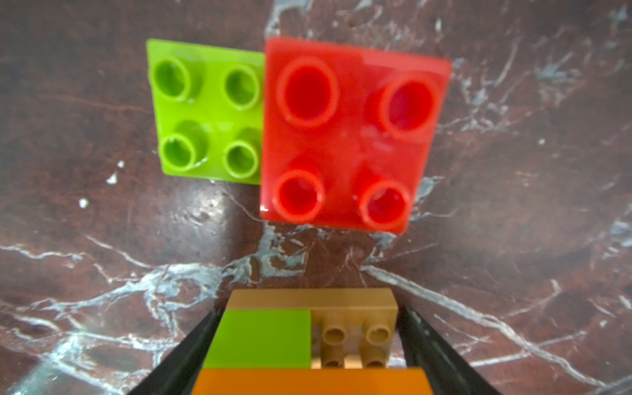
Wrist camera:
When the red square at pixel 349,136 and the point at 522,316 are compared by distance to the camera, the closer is the red square at pixel 349,136.
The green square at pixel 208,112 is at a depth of 5.7 cm.
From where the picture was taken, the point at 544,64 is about 6.3 cm away.
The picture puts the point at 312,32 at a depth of 6.0 cm.
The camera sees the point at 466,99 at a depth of 6.6 cm.
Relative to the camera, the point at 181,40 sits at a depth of 6.1 cm.
